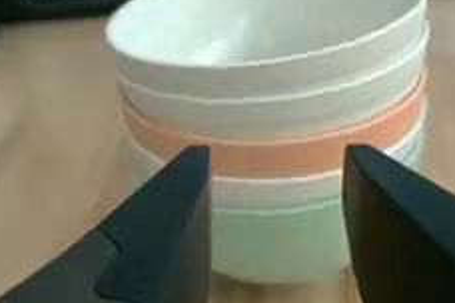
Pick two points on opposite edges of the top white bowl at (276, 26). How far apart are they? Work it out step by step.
Actual span ≈ 13.7 cm
Opposite edges: (111, 43), (423, 11)
Apparent span = √((423 - 111)² + (43 - 11)²) = 314 px
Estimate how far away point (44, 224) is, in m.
0.41
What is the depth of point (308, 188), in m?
0.26
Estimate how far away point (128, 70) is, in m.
0.27
